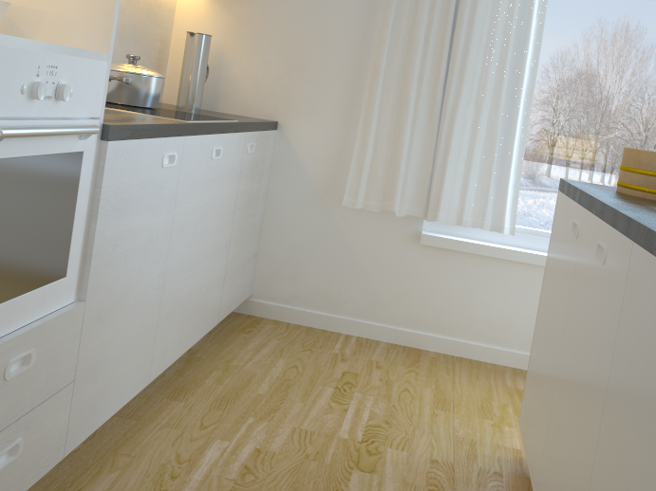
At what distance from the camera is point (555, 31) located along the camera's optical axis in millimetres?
3826

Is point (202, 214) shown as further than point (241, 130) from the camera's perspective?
No

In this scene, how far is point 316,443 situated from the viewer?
2784 mm

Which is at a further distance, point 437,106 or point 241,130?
point 437,106

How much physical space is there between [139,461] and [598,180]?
247cm

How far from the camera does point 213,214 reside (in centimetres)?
314

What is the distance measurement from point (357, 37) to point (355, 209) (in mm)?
811

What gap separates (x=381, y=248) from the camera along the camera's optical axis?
400cm

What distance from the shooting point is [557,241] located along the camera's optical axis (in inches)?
106

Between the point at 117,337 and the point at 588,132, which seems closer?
the point at 117,337

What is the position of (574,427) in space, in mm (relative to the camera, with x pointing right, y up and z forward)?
(562, -410, 1993)

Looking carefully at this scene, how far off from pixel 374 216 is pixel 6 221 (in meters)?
2.47

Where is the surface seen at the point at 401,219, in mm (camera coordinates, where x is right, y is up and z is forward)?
(343, 124, 3969)

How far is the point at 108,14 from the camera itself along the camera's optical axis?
197cm

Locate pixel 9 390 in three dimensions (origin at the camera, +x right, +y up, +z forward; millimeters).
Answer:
(-670, -304, 1799)

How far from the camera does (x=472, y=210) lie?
12.5ft

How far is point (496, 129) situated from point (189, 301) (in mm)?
1600

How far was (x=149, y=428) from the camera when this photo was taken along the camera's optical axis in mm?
2677

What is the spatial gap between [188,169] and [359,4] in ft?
5.08

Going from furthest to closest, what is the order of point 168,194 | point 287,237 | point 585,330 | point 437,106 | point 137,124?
point 287,237 → point 437,106 → point 168,194 → point 137,124 → point 585,330

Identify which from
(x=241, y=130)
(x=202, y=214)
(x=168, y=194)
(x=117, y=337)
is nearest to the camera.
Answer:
(x=117, y=337)

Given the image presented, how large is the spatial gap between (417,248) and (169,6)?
5.40ft

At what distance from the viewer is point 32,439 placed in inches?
77.5
